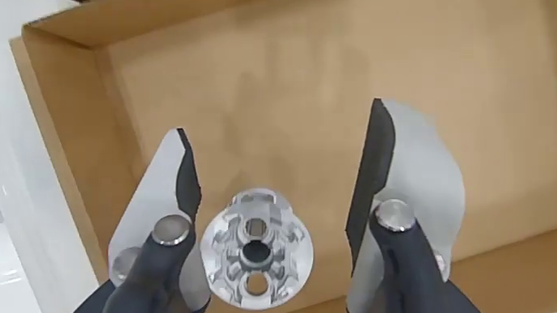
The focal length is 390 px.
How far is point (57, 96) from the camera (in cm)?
18.1
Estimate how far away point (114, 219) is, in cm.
19.6
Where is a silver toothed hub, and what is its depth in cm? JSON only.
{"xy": [257, 251], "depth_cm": 19.3}
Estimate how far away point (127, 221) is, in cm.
9.5
